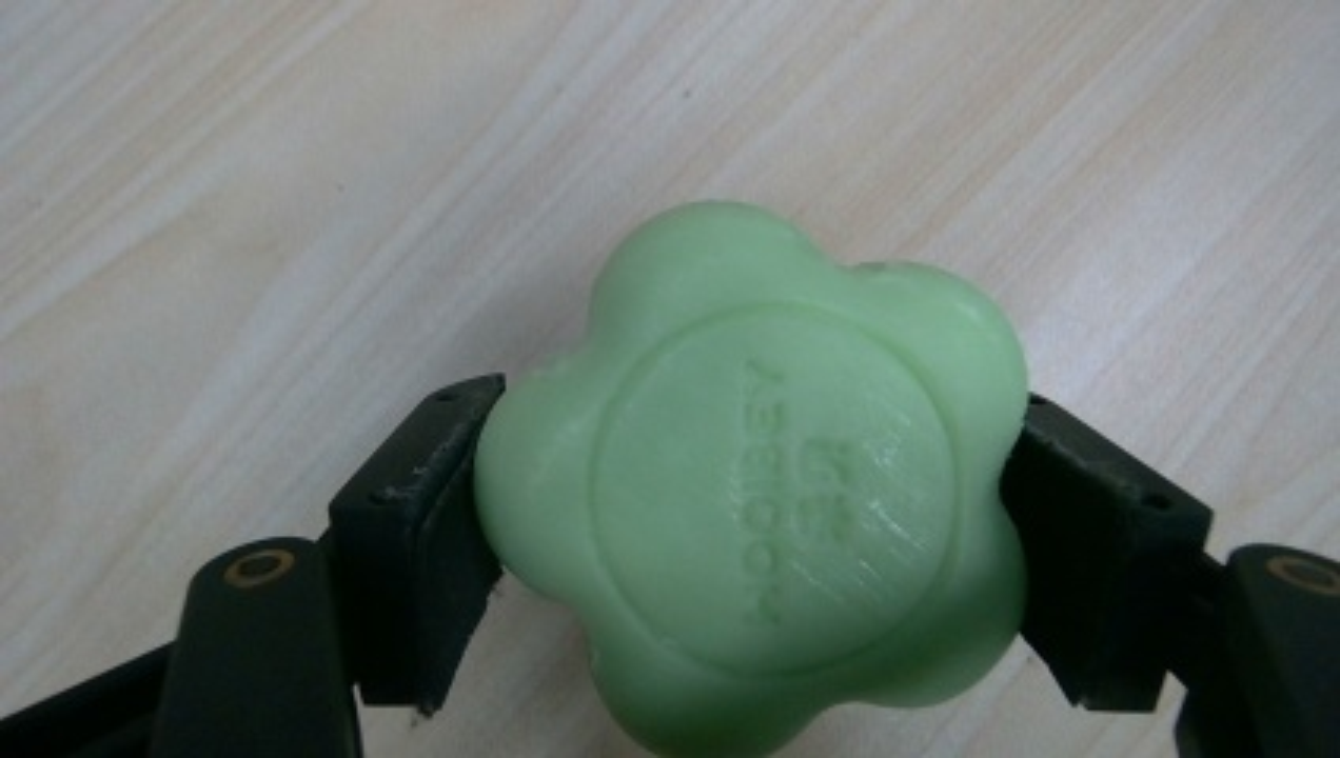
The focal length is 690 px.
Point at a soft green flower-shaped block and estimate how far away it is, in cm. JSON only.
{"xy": [737, 469], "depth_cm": 7.1}
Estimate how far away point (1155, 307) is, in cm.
13.4
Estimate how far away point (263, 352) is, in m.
0.132
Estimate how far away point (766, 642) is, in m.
0.073
